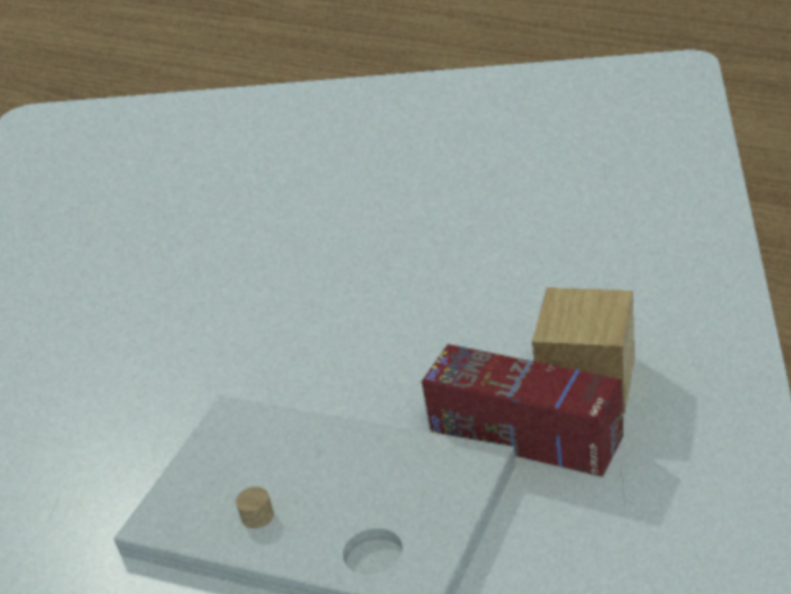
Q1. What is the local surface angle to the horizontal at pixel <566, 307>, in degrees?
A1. 0°

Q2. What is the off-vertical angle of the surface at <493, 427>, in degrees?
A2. 0°

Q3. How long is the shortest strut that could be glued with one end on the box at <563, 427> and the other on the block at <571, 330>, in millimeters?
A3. 5 mm

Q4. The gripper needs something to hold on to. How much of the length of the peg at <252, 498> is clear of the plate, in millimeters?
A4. 8 mm

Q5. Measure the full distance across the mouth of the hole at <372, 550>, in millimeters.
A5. 19 mm

